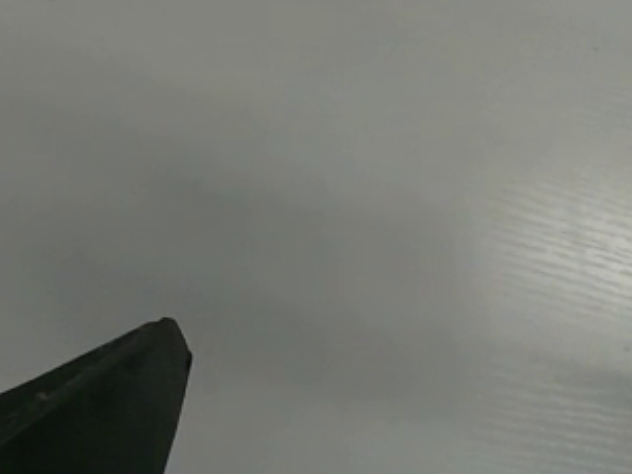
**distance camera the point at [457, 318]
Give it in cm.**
33.4 centimetres

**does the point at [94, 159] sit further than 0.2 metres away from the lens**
yes

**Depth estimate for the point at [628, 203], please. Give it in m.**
0.324 metres

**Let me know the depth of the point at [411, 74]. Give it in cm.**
33.4 centimetres

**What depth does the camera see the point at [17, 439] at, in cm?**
10.2 centimetres

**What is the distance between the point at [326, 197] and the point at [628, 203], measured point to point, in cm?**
12.5 centimetres

